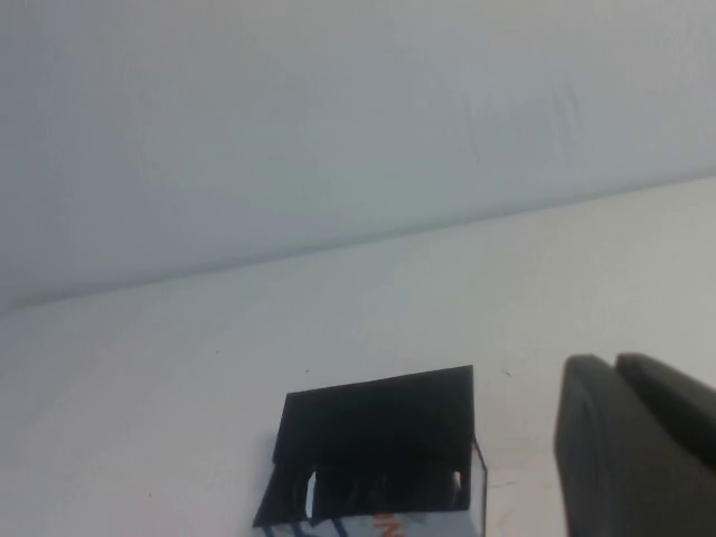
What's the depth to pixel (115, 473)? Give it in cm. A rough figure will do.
66 centimeters

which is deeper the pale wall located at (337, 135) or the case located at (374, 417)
the pale wall

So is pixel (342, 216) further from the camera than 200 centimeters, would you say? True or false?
false

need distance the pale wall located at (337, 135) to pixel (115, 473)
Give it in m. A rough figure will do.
0.43 meters

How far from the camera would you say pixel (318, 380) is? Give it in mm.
659 millimeters

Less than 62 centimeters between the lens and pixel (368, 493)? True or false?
true

